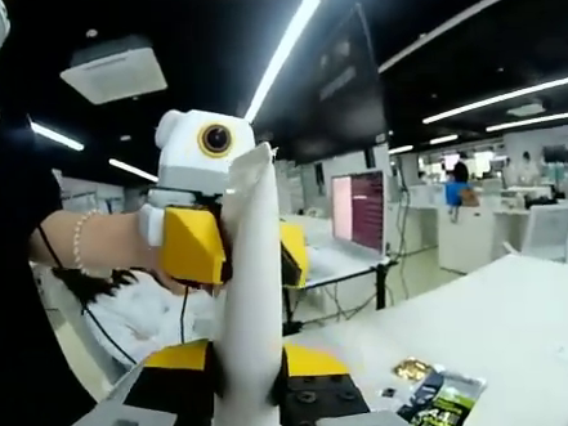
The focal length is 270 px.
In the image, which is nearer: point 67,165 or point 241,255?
point 241,255

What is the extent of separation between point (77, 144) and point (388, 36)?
536.9 cm

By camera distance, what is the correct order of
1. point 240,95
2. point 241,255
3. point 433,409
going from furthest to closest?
1. point 240,95
2. point 433,409
3. point 241,255

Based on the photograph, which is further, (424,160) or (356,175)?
(424,160)

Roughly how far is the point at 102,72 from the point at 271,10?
1.752m

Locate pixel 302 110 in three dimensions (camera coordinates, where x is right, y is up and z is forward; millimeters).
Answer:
(74, 382, 964)

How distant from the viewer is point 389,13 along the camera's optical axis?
2.113 m

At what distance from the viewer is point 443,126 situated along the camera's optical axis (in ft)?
16.795

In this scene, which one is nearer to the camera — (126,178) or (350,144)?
(350,144)

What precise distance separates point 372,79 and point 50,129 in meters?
4.772

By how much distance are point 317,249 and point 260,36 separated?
2.542 meters

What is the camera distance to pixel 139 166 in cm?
546.4

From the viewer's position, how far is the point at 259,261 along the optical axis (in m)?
0.095

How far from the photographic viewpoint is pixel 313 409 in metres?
0.063

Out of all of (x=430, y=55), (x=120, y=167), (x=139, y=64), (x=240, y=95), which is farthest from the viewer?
(x=120, y=167)

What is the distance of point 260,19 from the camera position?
2.171m

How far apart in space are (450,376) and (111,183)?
6473 millimetres

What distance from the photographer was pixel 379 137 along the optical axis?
0.552 m

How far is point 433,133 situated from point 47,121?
7326 mm

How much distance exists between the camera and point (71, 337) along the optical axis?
6.481ft

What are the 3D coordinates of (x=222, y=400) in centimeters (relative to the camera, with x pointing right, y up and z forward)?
(-2.2, -7.4, 8.6)

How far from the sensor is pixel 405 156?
5575 mm

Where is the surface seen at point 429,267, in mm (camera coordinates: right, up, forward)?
(1831, -649, 3008)
